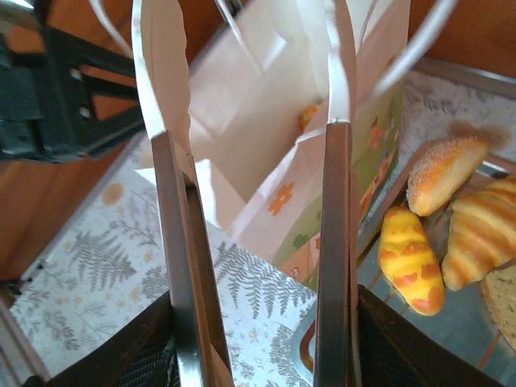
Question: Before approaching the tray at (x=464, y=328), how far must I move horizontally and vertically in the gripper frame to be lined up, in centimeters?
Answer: Right 22.3 cm; down 21.1 cm.

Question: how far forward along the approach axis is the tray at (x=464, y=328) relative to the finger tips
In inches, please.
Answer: 6.6 in.

